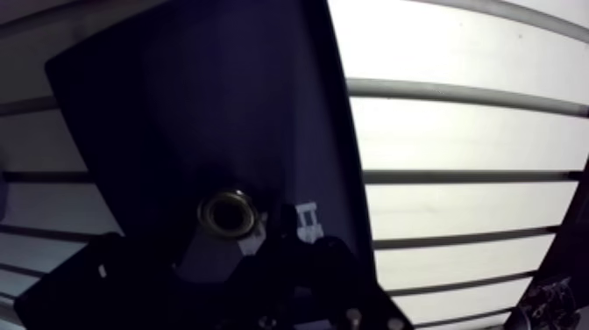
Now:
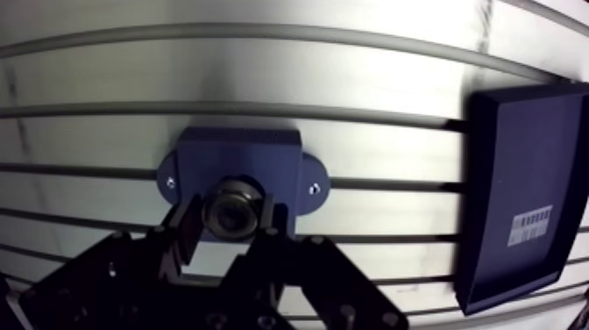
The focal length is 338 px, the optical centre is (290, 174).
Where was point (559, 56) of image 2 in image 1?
out of view
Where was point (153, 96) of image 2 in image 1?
out of view
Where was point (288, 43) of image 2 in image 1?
out of view
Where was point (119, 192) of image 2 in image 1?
out of view
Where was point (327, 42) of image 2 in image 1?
out of view
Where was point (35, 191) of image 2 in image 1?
out of view
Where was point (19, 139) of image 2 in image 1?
out of view
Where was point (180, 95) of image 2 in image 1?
out of view
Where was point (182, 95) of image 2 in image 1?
out of view
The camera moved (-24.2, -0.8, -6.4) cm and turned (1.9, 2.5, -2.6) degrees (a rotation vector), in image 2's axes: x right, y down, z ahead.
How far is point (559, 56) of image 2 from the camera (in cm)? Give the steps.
Same point in image 1: out of view, so can't triangulate
Depth ≈ 18.8 cm
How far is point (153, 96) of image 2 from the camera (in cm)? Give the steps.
Same point in image 1: out of view, so can't triangulate
Depth ≈ 20.0 cm
